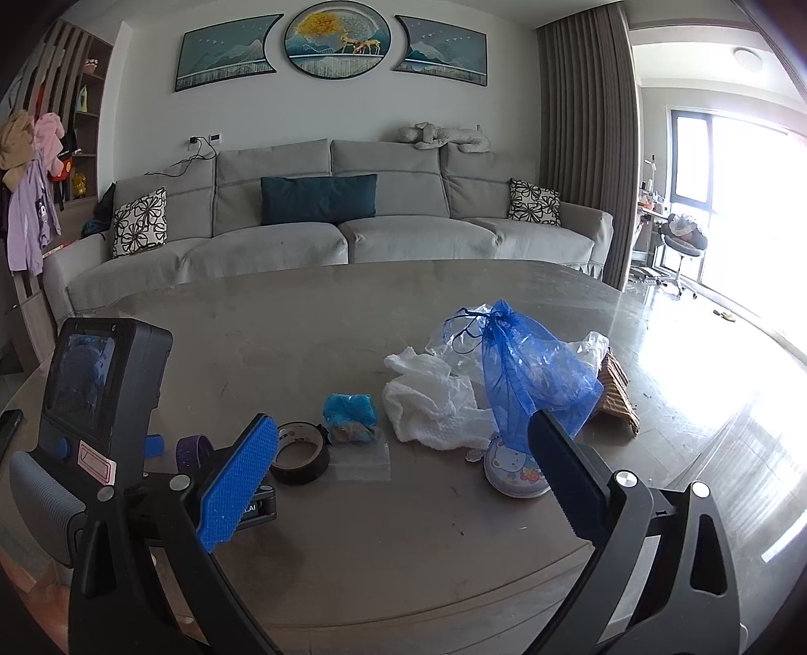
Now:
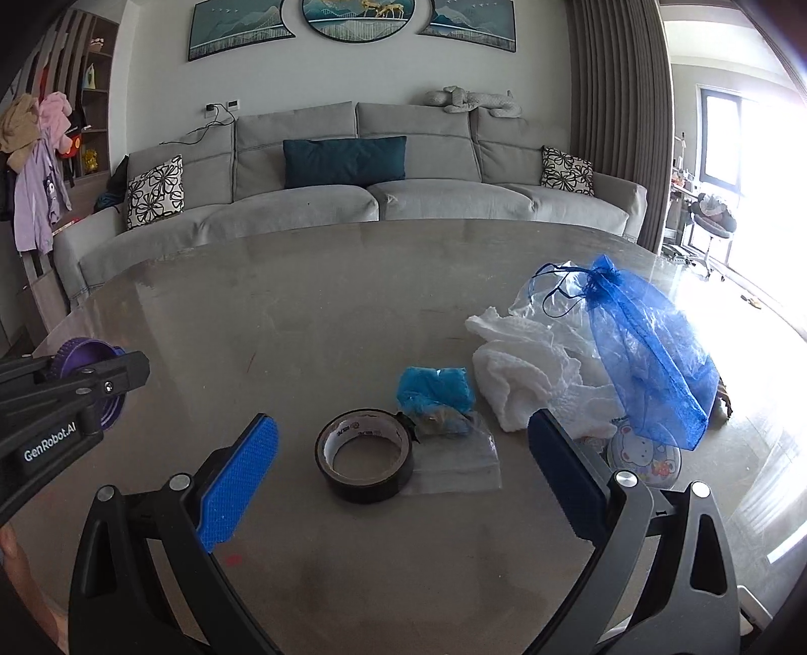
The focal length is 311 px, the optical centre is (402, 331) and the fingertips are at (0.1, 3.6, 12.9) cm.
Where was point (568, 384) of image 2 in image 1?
[458, 407]
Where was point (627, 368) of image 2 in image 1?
[505, 395]
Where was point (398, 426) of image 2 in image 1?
[319, 434]
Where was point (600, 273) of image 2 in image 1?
[496, 317]
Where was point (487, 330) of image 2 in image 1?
[399, 366]
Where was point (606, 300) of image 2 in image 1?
[496, 339]
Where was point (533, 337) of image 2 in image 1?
[434, 371]
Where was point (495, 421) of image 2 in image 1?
[393, 434]
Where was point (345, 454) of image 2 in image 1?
[284, 452]
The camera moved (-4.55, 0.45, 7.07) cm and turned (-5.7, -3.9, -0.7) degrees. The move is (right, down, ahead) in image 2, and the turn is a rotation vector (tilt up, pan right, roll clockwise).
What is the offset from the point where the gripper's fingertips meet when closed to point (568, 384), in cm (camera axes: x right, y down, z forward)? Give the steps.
Match in image 1: (458, 407)
Lens distortion: too large to triangulate
Depth by eye ≈ 17.8 cm
Right of the camera ≈ 10.7 cm
Down from the camera ≈ 3.4 cm
Offset = (right, down, depth) - fingertips = (10.7, 3.4, 17.8) - (0.1, 3.6, 12.9) = (10.6, -0.2, 4.9) cm
If I closed now, would that point be between the fingertips? no
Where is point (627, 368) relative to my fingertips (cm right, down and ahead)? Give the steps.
Match in image 1: (505, 395)
Lens distortion: too large to triangulate
Depth by eye ≈ 14.0 cm
Right of the camera ≈ 12.6 cm
Down from the camera ≈ 2.1 cm
Offset = (right, down, depth) - fingertips = (12.6, 2.1, 14.0) - (0.1, 3.6, 12.9) = (12.5, -1.5, 1.1) cm
If I closed now, would that point be between the fingertips? no
